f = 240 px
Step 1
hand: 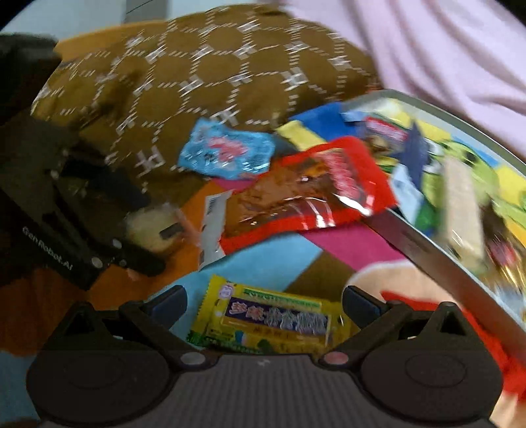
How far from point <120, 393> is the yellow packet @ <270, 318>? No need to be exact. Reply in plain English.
Roughly 5 in.
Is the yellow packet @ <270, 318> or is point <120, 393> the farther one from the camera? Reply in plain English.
Farther: the yellow packet @ <270, 318>
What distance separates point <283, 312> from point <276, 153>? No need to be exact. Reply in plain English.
About 6 in, straight-line.
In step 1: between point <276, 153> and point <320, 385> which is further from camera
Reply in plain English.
Point <276, 153> lies farther out.
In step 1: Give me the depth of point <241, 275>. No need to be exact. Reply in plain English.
Point <241, 275> sits about 7 in away.
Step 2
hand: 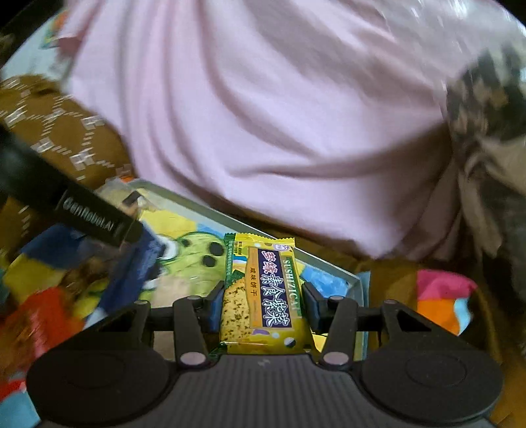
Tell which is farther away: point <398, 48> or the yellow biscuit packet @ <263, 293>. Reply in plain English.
Point <398, 48> is deeper.
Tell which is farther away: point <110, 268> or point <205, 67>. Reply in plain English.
It's point <205, 67>.
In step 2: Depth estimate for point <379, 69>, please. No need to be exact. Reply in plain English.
It's roughly 13 in from the lens.
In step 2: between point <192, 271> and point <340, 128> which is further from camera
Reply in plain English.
It would be point <340, 128>.
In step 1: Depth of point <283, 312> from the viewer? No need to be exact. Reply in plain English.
Approximately 6 in.
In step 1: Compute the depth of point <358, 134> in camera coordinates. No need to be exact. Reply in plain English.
10 in from the camera.
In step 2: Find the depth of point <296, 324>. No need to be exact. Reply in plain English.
About 5 in.
